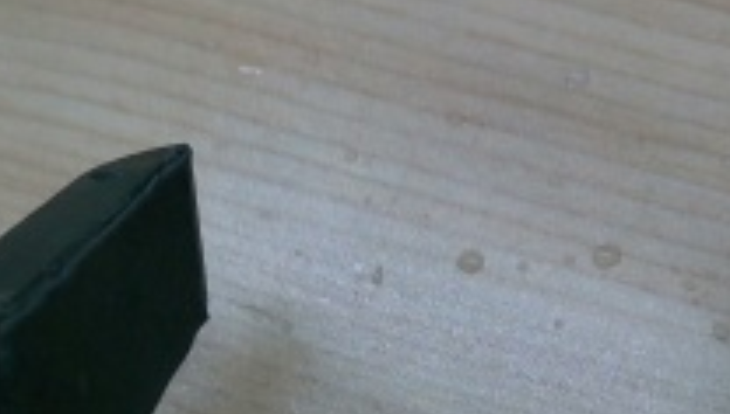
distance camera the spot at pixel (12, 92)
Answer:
5.5 in or so.
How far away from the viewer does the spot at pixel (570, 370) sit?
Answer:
I'd estimate 4.3 in.
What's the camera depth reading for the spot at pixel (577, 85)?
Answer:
Somewhere near 4.9 in.
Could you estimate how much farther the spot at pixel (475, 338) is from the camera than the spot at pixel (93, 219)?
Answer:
The spot at pixel (475, 338) sits 1.6 in further back.
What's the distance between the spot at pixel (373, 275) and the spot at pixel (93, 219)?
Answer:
About 2.1 in apart.
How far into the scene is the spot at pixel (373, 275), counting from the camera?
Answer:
It's about 4.7 in away.
